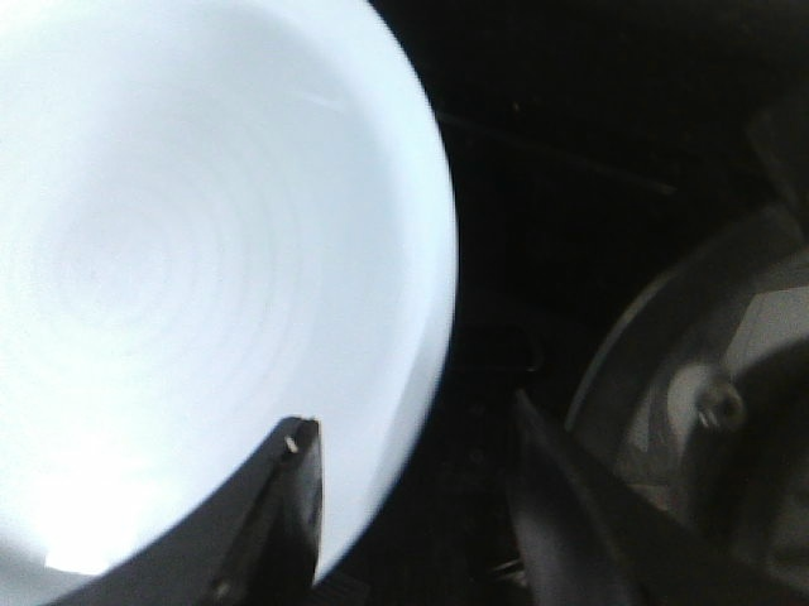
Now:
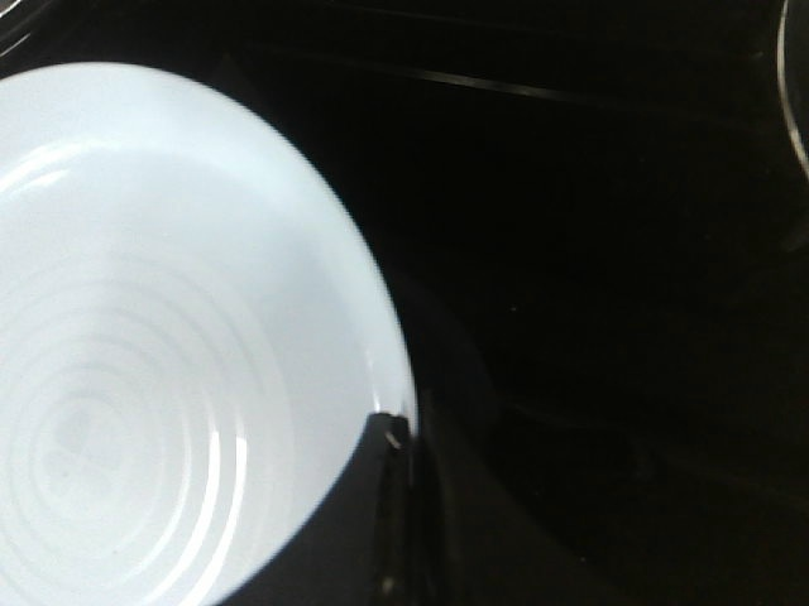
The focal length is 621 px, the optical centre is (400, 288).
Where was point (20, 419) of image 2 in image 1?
out of view
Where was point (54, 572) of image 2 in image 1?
out of view
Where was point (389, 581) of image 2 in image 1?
on the gripper
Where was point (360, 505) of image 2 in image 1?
on the gripper
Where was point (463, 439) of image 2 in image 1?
on the gripper
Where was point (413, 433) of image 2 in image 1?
on the gripper
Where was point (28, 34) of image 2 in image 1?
out of view
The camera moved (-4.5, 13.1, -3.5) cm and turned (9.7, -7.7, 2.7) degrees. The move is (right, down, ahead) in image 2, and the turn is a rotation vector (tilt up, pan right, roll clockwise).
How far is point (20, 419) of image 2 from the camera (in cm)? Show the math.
Match in image 1: out of view, so can't triangulate
Estimated depth ≈ 15.0 cm
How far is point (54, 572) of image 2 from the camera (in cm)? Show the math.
Match in image 1: out of view, so can't triangulate
Estimated depth ≈ 14.3 cm
